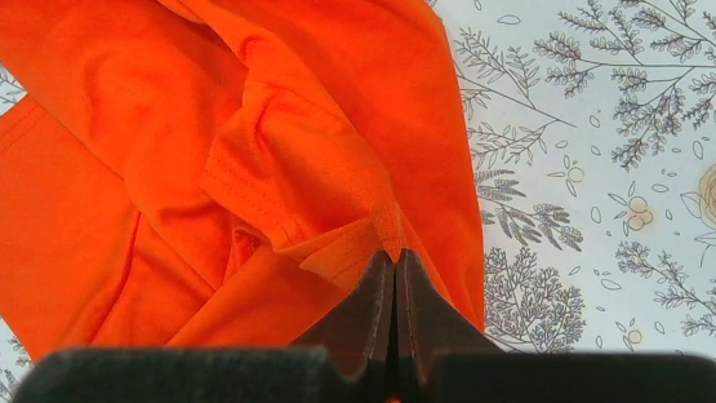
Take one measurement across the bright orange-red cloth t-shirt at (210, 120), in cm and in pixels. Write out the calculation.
Real size: about 25.0 cm
Edge pixels: (1, 120), (462, 120)
Size in pixels = 462 - 1 = 461 px
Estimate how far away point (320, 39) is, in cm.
25.5
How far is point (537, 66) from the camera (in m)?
0.26
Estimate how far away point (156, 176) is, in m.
0.26
